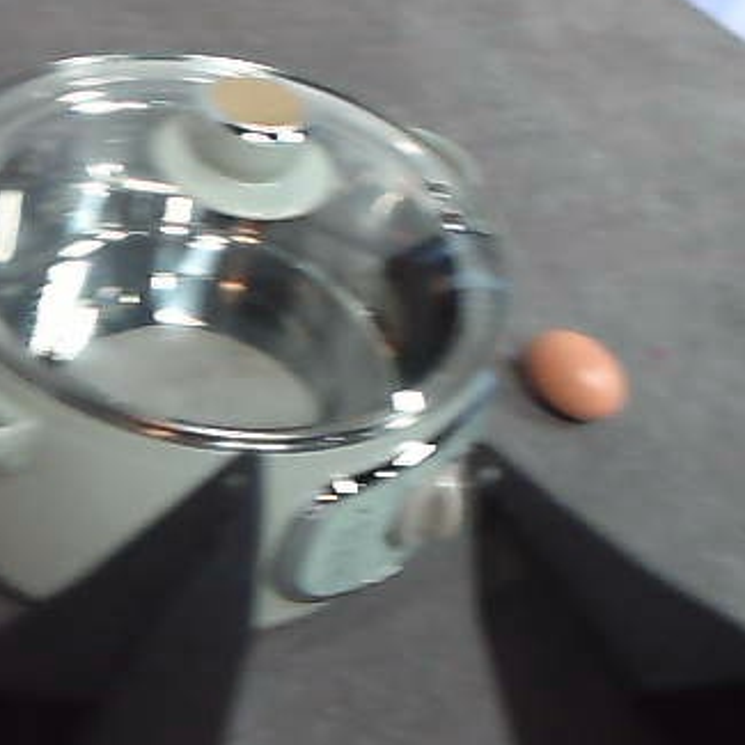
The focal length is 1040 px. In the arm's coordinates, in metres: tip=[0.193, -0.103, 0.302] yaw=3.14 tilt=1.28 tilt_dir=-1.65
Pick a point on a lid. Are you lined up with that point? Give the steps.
Lid: at (200, 234)
Spot straight below the gripper: below the image
Error right in the image ≈ -0.030 m
Error up in the image ≈ 0.323 m
Image right, in the arm's axes = (cos(yaw), sin(yaw)) = (cos(3.14), sin(3.14)) = (-1.000, 0.002)
Image up, in the arm's axes = (-sin(yaw), cos(yaw)) = (-0.002, -1.000)
Move = error right × image right + error up × image up = -0.030 × (-1.000, 0.002) + 0.323 × (-0.002, -1.000) = (0.029, -0.323) m
Target = tip + move = (0.193, -0.103) + (0.029, -0.323) = (0.222, -0.426) m
Length of the move = √(0.029² + (-0.323)²) = 0.324 m
Lined up (within 0.02 m)? 0.324 ≥ 0.02, so no
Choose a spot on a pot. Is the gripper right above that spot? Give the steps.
Pot: at (76, 477)
Spot straight below the gripper: below the image
Error right in the image ≈ -0.053 m
Error up in the image ≈ 0.143 m
Image right, in the arm's axes = (cos(yaw), sin(yaw)) = (cos(3.14), sin(3.14)) = (-1.000, 0.002)
Image up, in the arm's axes = (-sin(yaw), cos(yaw)) = (-0.002, -1.000)
Move = error right × image right + error up × image up = -0.053 × (-1.000, 0.002) + 0.143 × (-0.002, -1.000) = (0.053, -0.143) m
Target = tip + move = (0.193, -0.103) + (0.053, -0.143) = (0.246, -0.246) m
Length of the move = √(0.053² + (-0.143)²) = 0.153 m
Lined up (within 0.02 m)? 0.153 ≥ 0.02, so no
